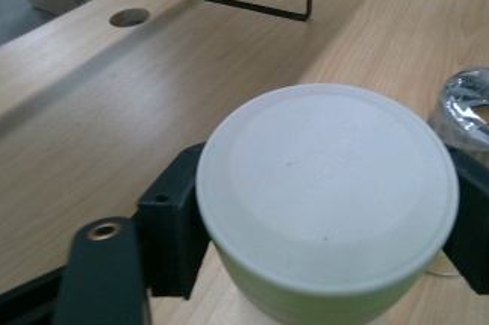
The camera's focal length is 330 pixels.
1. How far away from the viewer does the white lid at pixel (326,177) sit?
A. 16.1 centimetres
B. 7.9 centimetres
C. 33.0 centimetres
B.
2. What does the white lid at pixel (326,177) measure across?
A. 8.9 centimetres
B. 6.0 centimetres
B.
